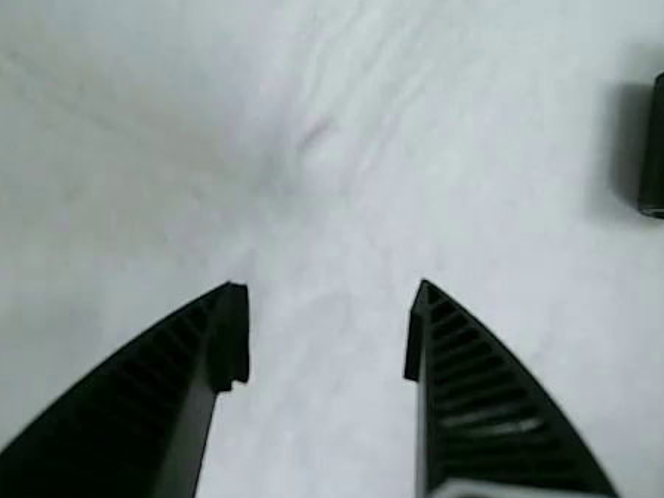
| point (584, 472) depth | 9 cm |
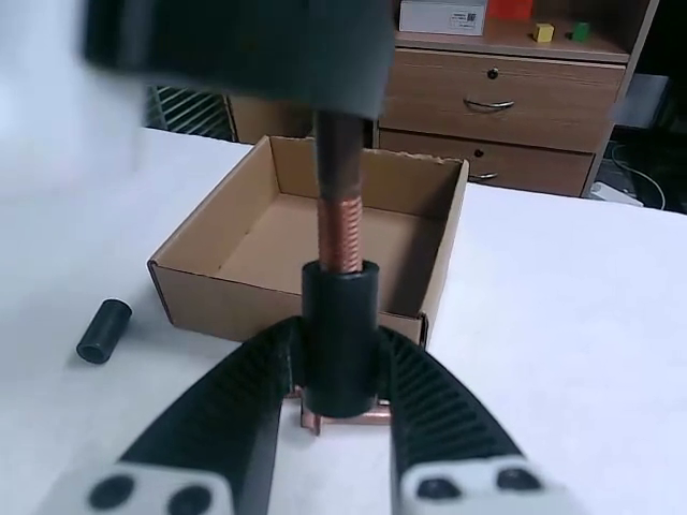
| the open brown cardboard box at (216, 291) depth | 26 cm |
